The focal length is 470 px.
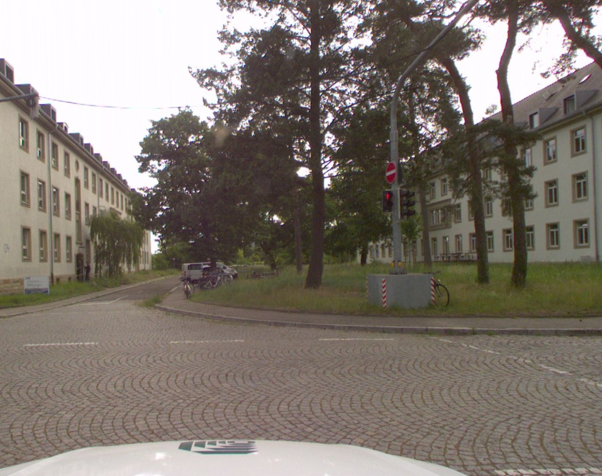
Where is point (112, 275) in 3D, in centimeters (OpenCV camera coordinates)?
(-1774, 338, 4123)

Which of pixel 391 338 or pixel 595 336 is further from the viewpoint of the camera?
pixel 595 336

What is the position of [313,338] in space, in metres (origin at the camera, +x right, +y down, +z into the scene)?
(0.17, 1.98, 9.46)

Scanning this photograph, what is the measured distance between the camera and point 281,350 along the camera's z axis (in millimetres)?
8078

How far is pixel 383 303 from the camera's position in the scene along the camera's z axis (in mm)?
13463

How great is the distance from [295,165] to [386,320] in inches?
374

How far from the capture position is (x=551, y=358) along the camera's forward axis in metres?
7.52

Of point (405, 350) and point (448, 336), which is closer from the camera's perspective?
point (405, 350)

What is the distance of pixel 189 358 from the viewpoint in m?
7.18

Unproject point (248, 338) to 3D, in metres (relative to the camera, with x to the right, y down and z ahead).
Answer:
(-1.14, 2.04, 9.45)

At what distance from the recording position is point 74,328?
10.9 m

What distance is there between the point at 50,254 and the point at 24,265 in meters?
4.90

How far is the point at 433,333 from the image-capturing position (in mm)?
11061

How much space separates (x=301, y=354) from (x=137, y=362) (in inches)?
103

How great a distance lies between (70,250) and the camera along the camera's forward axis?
3610 cm

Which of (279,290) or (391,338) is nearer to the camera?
(391,338)

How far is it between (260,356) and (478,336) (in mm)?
5109

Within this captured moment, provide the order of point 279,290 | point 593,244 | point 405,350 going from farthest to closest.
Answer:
point 593,244
point 279,290
point 405,350

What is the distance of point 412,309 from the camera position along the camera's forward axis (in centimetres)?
1329

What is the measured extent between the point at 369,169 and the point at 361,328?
8954 mm

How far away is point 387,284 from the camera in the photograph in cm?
1349

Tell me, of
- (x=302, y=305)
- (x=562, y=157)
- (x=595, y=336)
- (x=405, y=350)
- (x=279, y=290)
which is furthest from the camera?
(x=562, y=157)

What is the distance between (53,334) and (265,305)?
6.91 metres
